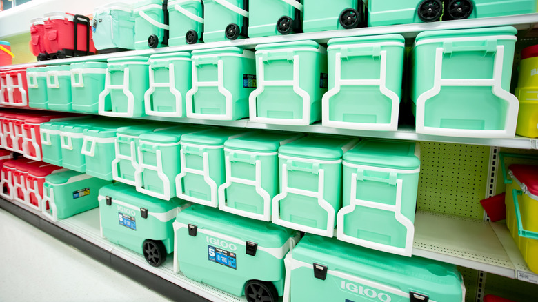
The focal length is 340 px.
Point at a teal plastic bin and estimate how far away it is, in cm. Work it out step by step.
Position in the image: (232, 252)
Edge pixels: (174, 229), (284, 271)
Span in pixels = sqrt((284 - 174)^2 + (271 - 229)^2) = 118 px
Physical span ≈ 61.1 cm
Depth = focal length * physical span / span in pixels = 340 * 61.1 / 118 = 176.1 cm
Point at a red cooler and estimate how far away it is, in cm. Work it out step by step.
Position in the image: (67, 34)
Edge pixels: (45, 23), (94, 48)
Span in pixels = sqrt((94 - 45)^2 + (48 - 23)^2) = 55 px
Physical span ≈ 42.6 cm
Depth = focal length * physical span / span in pixels = 340 * 42.6 / 55 = 263.3 cm
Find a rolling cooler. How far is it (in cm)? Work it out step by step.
Position in the image: (138, 221)
Edge pixels: (99, 195), (173, 245)
Span in pixels = sqrt((173 - 99)^2 + (245 - 195)^2) = 89 px
Physical span ≈ 55.3 cm
Depth = focal length * physical span / span in pixels = 340 * 55.3 / 89 = 211.3 cm
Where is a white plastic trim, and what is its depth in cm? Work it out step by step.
Position in the image: (469, 83)
Edge pixels: (416, 103), (514, 96)
Span in pixels = sqrt((514 - 416)^2 + (103 - 96)^2) = 98 px
Physical span ≈ 33.8 cm
Depth = focal length * physical span / span in pixels = 340 * 33.8 / 98 = 117.3 cm
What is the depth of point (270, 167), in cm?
156.2
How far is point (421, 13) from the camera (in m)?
1.24
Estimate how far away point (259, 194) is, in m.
1.58
